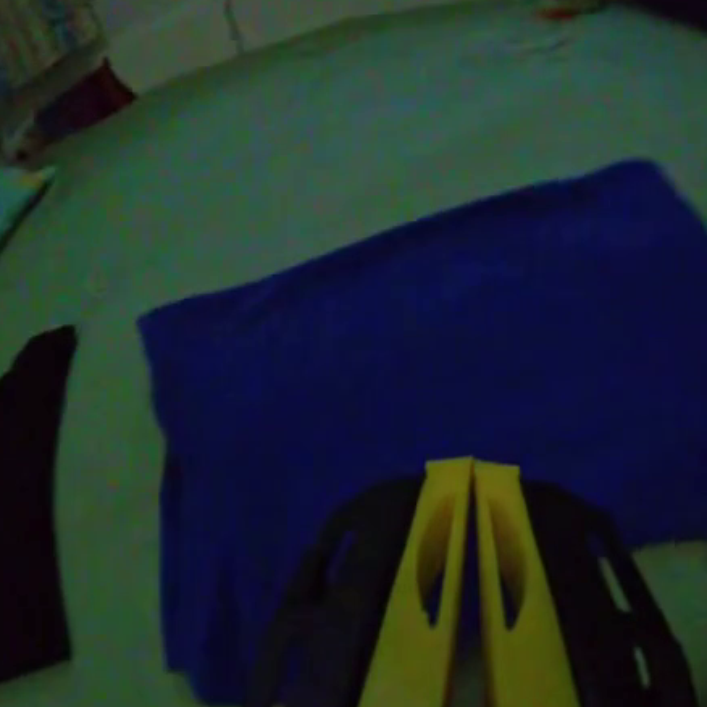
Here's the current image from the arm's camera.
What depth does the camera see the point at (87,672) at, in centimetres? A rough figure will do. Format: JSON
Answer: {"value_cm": 37}
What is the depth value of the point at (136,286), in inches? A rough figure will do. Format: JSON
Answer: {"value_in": 29}
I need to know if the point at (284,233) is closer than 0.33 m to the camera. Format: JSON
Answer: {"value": false}
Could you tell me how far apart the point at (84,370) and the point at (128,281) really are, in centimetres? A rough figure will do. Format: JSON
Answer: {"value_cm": 18}
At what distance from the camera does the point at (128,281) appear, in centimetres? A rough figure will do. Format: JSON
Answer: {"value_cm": 76}
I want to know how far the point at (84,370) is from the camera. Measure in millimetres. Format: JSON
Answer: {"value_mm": 646}
